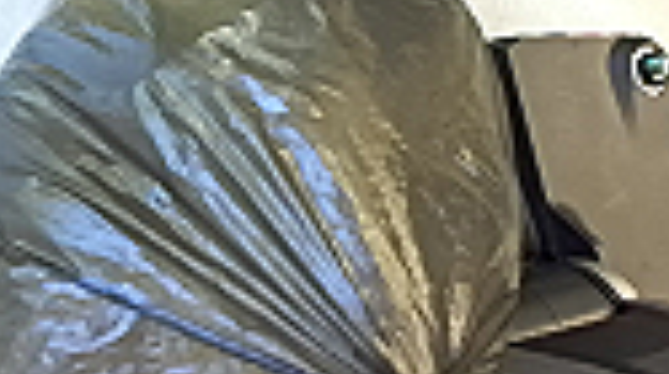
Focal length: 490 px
Q: i need the depth for the grey-brown trash bag at [232, 178]
I need it in centimetres. Roughly is fine.
A: 14 cm
Q: How far is the point at [586, 93] from me, looking through this camera? I need it in centimetres. Roughly is fine.
A: 55 cm
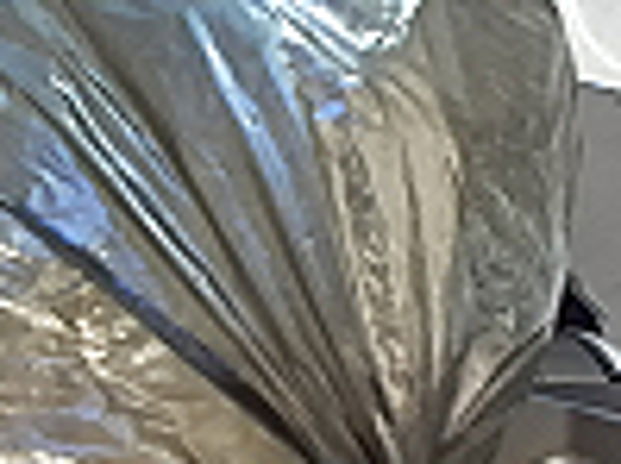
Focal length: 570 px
Q: i need the depth for the trash bag at [166, 241]
I need it in centimetres. Roughly is fine.
A: 13 cm
Q: How far is the point at [197, 241] from me, looking through this camera? I need it in centimetres. Roughly is fine.
A: 13 cm
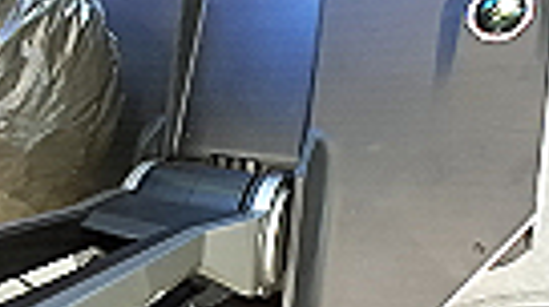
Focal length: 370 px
Q: i need the depth for the trash bag at [14, 90]
I need it in centimetres. Roughly is fine.
A: 28 cm
Q: How far is the point at [542, 284] from me, looking through this camera? I need it in centimetres. Roughly is fine.
A: 59 cm
